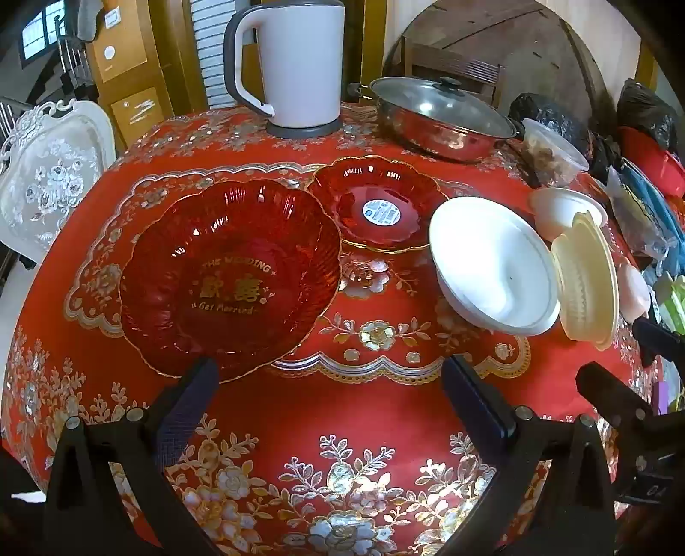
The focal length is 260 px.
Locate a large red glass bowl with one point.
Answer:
[231,278]

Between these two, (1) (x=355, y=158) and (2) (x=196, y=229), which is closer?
(2) (x=196, y=229)

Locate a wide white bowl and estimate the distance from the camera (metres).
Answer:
(492, 265), 0.249 metres

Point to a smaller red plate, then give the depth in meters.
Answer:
(377, 205), 0.299 meters

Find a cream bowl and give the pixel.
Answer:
(587,278)

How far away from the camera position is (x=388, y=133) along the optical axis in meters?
0.41

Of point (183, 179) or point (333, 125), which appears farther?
point (333, 125)

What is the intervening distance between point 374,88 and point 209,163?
0.31m

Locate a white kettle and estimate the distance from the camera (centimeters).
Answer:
[300,64], 28.9 centimeters

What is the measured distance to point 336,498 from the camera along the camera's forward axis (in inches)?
5.69

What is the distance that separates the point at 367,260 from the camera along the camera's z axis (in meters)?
0.26

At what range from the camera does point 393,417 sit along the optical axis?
0.18m

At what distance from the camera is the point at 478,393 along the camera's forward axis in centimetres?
7.5

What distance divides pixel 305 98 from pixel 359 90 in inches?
3.97

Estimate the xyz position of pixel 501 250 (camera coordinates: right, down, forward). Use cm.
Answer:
(18.8, -3.3, 24.6)

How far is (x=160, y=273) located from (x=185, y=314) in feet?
0.16

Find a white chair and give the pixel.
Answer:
(47, 180)

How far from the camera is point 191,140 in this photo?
41.4cm

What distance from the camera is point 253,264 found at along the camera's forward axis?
0.826ft

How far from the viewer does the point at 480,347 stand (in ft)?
0.68

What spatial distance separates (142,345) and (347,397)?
16.5cm

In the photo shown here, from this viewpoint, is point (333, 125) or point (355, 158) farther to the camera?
point (333, 125)

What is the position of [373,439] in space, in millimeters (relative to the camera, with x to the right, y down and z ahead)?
(33, 119, 170)
